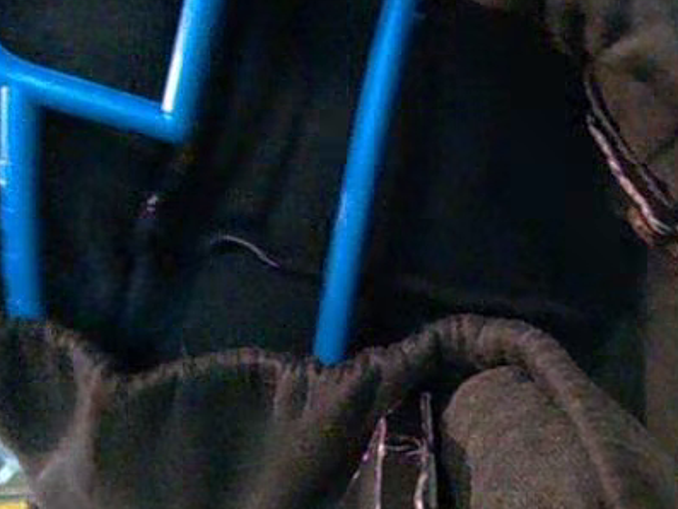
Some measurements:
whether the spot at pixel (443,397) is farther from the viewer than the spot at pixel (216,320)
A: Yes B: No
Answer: B
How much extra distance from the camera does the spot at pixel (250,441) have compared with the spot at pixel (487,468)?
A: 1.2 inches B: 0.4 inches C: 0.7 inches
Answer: A
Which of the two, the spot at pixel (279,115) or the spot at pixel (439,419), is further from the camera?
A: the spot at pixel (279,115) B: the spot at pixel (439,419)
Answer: A
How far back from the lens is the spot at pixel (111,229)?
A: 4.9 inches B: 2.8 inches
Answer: A
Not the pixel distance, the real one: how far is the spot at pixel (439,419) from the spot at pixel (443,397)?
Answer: 0.2 inches
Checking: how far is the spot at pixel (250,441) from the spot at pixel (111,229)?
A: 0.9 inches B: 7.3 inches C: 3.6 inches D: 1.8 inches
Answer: D
